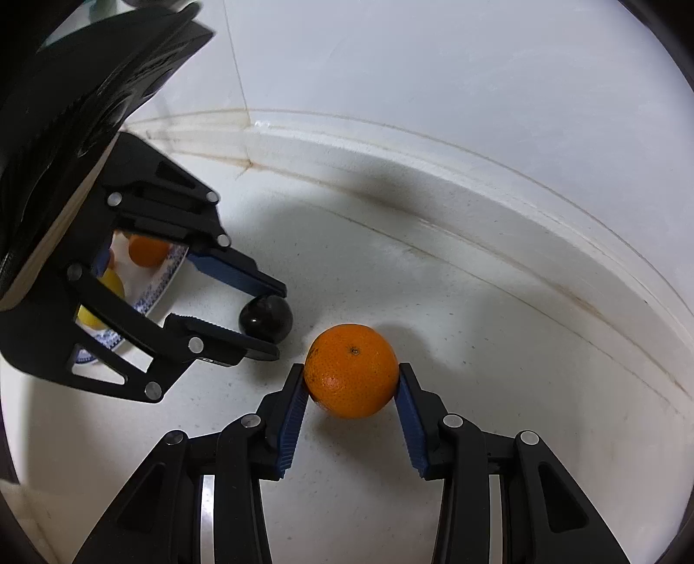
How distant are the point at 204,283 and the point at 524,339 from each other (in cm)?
23.4

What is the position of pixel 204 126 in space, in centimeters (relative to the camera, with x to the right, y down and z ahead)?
(-19.0, -22.4, 25.5)

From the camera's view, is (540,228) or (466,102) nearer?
(466,102)

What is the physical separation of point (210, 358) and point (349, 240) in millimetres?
128

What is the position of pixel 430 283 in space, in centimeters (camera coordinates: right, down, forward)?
(5.3, -1.0, 17.5)

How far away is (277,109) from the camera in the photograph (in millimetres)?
199

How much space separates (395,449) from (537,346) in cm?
11.6

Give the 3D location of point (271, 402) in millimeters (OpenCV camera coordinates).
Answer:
(-29, 38, 90)

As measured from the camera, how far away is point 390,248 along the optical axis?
191mm

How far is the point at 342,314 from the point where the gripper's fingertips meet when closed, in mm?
46

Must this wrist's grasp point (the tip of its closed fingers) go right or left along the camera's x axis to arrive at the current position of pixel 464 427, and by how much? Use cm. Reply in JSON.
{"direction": "right", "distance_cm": 3.4}

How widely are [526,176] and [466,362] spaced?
0.128 m

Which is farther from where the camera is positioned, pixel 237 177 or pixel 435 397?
pixel 237 177

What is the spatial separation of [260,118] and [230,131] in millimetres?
46

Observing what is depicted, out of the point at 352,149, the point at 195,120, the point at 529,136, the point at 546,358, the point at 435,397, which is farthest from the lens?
the point at 195,120

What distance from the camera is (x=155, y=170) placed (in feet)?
0.323

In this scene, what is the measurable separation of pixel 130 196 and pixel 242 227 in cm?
12.5

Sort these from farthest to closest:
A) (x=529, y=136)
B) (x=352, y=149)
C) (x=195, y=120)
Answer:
(x=195, y=120)
(x=352, y=149)
(x=529, y=136)

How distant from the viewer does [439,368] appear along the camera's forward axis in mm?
147

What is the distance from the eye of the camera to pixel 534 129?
107 mm

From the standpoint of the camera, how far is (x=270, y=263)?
0.189 metres

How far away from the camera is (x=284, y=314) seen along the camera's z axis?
0.488 ft

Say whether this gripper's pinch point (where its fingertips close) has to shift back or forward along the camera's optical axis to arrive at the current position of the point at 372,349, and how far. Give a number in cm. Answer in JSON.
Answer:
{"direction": "back", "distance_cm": 1.8}

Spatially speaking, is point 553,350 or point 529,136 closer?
point 529,136

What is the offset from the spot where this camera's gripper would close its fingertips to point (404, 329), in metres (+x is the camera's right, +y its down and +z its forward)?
(0.031, -0.018, 0.031)

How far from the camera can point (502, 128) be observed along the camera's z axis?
12.0cm

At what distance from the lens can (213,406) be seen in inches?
5.43
